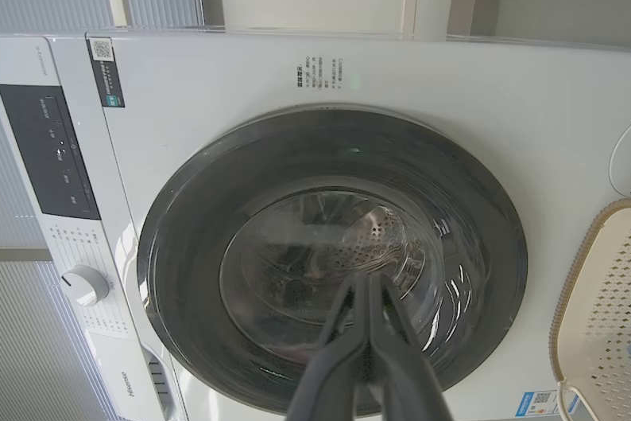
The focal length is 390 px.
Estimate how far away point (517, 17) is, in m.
0.882
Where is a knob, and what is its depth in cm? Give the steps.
Location: (83, 282)
Endpoints: (72, 268), (96, 302)
Size in pixels = sqrt((96 - 72)^2 + (302 - 268)^2) = 42 px
Actual size ≈ 5.1 cm
Depth = focal length * actual size / size in pixels = 390 * 5.1 / 42 = 47.4 cm
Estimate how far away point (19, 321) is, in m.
1.543
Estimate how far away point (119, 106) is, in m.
0.386
